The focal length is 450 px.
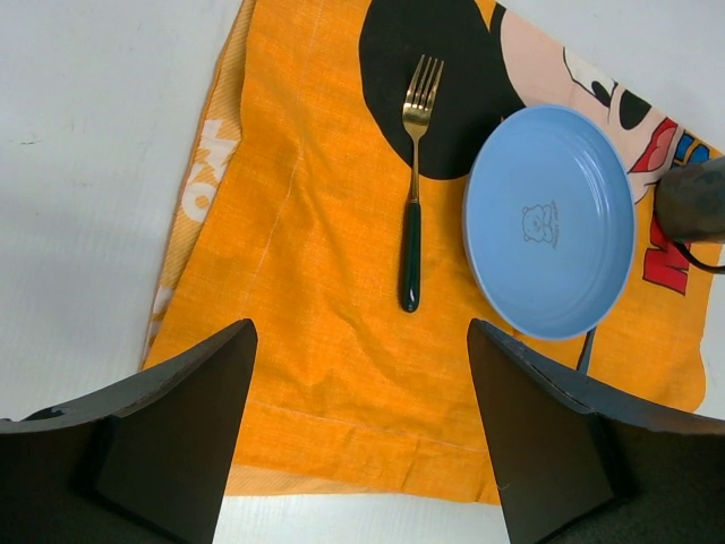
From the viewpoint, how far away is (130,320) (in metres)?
0.265

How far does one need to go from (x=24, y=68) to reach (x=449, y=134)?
10.99 inches

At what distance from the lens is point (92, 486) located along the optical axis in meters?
0.062

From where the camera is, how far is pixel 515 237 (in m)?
0.381

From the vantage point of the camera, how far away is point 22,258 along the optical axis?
243 millimetres

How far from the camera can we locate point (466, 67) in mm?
363

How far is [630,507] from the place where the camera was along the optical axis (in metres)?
0.062

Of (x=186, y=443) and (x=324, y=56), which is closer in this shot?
(x=186, y=443)

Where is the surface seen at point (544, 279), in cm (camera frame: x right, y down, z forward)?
(16.0, 0.0, 39.7)

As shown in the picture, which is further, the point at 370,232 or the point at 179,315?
the point at 370,232

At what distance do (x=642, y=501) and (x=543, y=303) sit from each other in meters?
0.359

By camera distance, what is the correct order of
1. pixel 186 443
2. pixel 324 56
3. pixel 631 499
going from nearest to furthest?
pixel 631 499
pixel 186 443
pixel 324 56

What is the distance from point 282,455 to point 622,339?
354 millimetres

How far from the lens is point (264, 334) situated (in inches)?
11.68

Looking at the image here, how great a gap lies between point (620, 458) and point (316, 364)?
262mm

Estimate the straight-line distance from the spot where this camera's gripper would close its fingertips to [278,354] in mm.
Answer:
165

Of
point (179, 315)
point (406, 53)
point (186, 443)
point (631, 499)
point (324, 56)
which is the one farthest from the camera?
point (406, 53)

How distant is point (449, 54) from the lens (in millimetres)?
356

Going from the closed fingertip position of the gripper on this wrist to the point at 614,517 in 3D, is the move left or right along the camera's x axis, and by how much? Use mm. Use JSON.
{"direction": "right", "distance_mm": 39}

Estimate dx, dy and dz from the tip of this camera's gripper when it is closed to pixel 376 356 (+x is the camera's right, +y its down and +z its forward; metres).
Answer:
(0.010, 0.040, 0.181)

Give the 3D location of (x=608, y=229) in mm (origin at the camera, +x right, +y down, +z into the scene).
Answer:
(232, -47, 421)

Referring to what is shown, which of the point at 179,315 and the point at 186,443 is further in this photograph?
the point at 179,315

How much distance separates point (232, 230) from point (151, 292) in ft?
0.204

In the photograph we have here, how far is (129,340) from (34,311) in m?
0.051

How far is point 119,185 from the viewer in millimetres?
262

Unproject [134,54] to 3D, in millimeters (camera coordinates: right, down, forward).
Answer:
(-139, -135, 264)

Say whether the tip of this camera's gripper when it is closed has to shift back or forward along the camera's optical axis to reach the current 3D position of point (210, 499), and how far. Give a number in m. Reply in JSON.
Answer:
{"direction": "back", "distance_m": 0.042}
